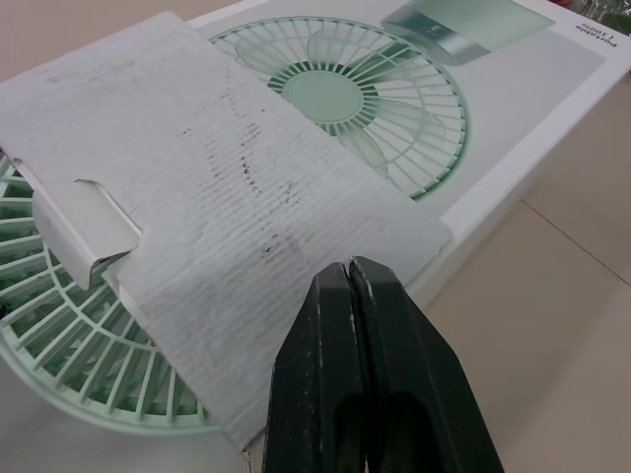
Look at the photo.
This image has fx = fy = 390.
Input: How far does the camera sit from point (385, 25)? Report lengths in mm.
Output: 163 mm
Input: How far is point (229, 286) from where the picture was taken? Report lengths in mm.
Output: 98 mm
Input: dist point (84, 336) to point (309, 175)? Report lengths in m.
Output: 0.078 m
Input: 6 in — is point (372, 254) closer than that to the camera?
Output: yes
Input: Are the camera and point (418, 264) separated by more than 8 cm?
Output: yes
